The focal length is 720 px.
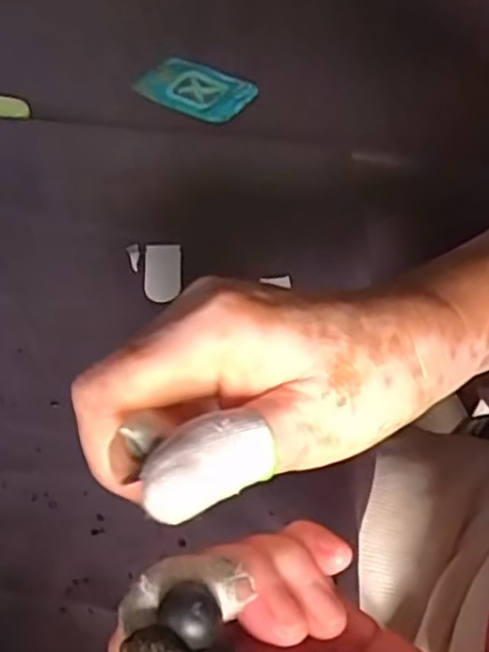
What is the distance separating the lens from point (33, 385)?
407 millimetres

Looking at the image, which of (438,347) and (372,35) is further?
(372,35)

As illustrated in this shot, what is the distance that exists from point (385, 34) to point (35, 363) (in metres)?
1.014

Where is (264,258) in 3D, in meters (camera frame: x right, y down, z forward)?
(0.015, -0.052, 0.569)

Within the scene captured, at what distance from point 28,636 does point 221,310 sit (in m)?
0.207

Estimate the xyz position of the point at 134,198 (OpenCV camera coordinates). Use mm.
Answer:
(-80, -91, 520)

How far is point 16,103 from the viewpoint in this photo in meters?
0.578

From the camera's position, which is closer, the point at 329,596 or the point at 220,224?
the point at 329,596

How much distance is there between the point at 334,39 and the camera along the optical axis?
1.118 metres

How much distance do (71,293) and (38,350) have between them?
5.0 centimetres

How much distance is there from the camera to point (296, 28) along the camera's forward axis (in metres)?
1.038

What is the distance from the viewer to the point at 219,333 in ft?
0.643

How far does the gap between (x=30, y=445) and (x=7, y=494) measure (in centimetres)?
3.0

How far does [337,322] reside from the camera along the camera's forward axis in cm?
21.1

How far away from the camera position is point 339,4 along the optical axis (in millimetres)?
1083

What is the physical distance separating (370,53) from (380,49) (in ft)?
0.158

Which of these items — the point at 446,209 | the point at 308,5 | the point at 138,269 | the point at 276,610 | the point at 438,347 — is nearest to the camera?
the point at 276,610

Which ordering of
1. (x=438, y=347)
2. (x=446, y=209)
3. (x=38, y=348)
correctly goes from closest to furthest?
(x=438, y=347), (x=38, y=348), (x=446, y=209)

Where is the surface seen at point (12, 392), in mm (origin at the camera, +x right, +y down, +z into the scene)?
(-134, 38, 403)

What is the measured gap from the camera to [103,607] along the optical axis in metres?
0.324

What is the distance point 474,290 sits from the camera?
9.86 inches

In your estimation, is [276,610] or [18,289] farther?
[18,289]

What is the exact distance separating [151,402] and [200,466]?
1.10 inches
